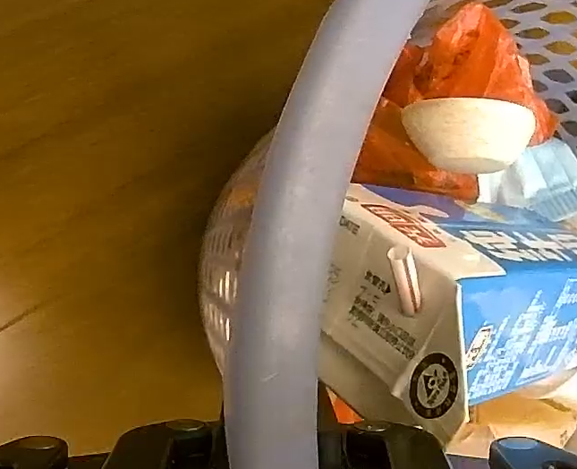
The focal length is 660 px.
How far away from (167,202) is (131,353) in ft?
0.19

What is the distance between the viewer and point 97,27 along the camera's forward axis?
221 mm

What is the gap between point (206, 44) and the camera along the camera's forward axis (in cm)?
25.5

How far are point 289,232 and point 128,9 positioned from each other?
175mm

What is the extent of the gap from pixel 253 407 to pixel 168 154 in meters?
0.18

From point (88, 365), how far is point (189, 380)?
47 millimetres

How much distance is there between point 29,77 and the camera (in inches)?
8.13

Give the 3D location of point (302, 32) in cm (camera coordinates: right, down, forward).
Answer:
(0.7, -8.7, 29.1)

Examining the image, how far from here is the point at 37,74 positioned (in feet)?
0.68

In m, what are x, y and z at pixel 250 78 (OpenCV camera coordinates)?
(-0.015, -0.062, 0.272)

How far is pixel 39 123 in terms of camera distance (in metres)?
0.21

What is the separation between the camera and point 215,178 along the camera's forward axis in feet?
0.87

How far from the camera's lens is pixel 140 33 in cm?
23.4

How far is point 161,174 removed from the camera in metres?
0.25

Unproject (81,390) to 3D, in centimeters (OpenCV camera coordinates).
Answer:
(-7.2, 5.5, 23.2)

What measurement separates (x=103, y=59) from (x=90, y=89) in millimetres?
12

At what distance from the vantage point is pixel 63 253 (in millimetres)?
223
